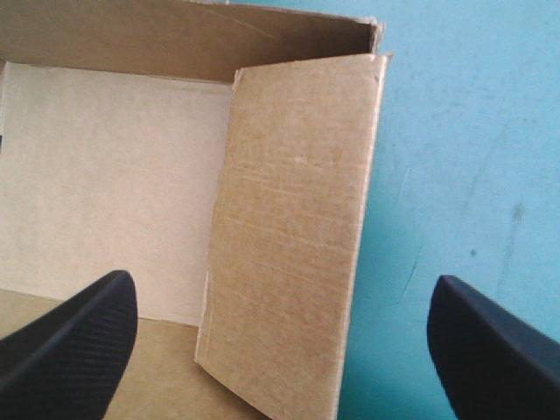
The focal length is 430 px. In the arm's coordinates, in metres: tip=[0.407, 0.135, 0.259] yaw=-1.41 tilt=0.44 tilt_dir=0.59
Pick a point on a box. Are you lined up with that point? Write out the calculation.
Box: at (129, 94)
Going straight down, the gripper lands at: (329, 247)
Offset right in the picture ≈ -0.146 m
Offset up in the picture ≈ 0.106 m
Picture right, in the arm's axes = (cos(yaw), sin(yaw)) = (cos(-1.41), sin(-1.41)) = (0.160, -0.987)
Picture up, in the arm's axes = (-sin(yaw), cos(yaw)) = (0.987, 0.160)
Move = offset right · picture right + offset up · picture up = -0.146 · (0.160, -0.987) + 0.106 · (0.987, 0.160) = (0.081, 0.161) m
New position = tip + move = (0.407, 0.135) + (0.081, 0.161) = (0.488, 0.296) m
Length of the move = √(0.081² + 0.161²) = 0.180 m
Lined up (within 0.02 m)? 0.180 ≥ 0.02, so no
